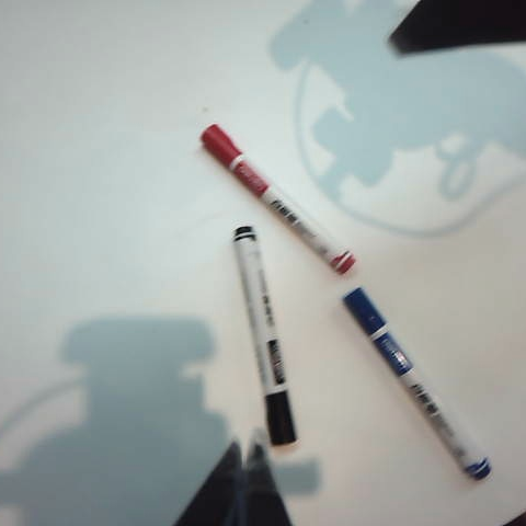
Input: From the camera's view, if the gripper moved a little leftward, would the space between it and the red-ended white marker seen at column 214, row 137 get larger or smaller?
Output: smaller
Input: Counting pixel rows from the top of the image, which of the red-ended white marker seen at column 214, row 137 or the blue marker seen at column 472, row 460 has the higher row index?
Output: the blue marker
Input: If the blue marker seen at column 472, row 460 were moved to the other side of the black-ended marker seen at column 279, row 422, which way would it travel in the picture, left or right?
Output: left
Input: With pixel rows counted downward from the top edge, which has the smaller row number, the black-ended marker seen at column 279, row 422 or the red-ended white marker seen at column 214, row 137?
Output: the red-ended white marker
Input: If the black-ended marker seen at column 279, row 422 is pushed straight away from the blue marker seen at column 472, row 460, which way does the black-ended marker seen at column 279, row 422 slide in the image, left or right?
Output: left
